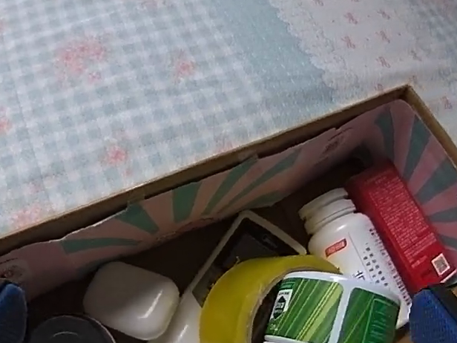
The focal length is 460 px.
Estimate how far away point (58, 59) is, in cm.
37.3
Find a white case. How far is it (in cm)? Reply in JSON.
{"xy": [131, 298], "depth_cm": 27.0}
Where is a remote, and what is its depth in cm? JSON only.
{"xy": [239, 239], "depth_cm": 31.7}
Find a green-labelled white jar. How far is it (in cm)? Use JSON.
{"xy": [328, 324], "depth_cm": 21.2}
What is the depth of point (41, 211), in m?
0.309
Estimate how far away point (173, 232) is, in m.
0.298
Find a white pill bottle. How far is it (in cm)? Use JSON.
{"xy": [350, 239], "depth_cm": 29.8}
